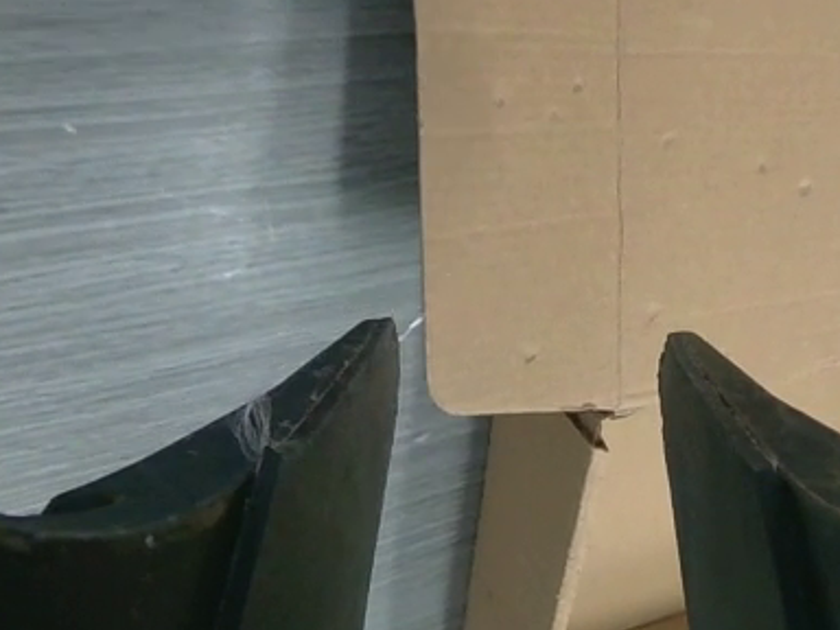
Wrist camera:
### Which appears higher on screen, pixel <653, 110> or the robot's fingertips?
Pixel <653, 110>.

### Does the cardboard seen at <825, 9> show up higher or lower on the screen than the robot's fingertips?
Higher.

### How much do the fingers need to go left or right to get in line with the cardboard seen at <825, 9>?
8.7 cm right.

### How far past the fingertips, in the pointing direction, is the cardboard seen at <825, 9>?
12.5 cm.

